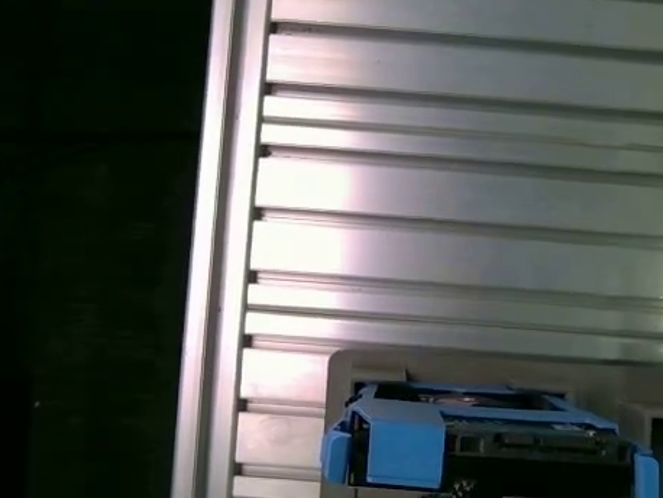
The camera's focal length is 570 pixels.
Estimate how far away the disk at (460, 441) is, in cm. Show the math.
Real size ≈ 11.4 cm
Endpoints: (326, 432), (655, 456)
Size in pixels = √((655 - 326)² + (456 - 432)²) = 330 px
Depth = focal length · real size / size in pixels = 570 · 11.4 / 330 = 19.7 cm
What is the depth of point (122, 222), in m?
1.18
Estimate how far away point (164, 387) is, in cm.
117.2
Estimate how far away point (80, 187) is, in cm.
117.7
